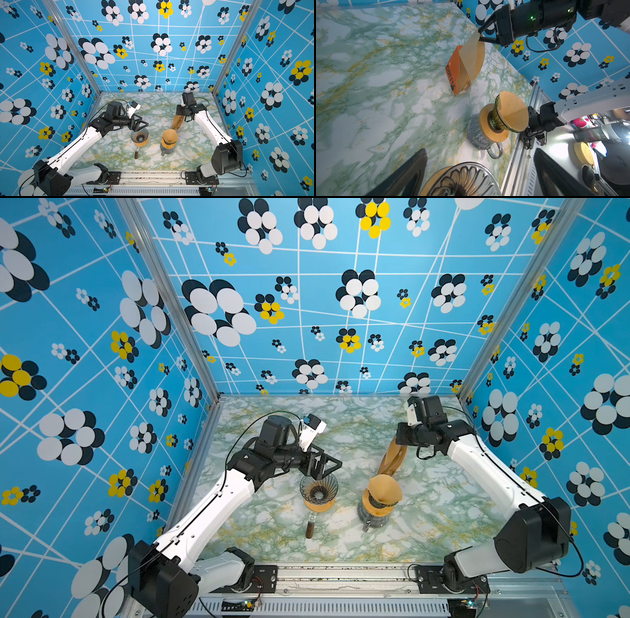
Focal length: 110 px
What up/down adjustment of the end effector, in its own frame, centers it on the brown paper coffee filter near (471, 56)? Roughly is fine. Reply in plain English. Jog 3 cm up.
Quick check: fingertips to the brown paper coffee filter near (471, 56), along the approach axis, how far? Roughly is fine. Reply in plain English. 24 cm from the fingertips.
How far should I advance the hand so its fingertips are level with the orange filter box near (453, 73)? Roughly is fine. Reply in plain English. 30 cm.
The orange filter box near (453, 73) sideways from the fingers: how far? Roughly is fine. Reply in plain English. 8 cm left to line up with the orange filter box near (453, 73).
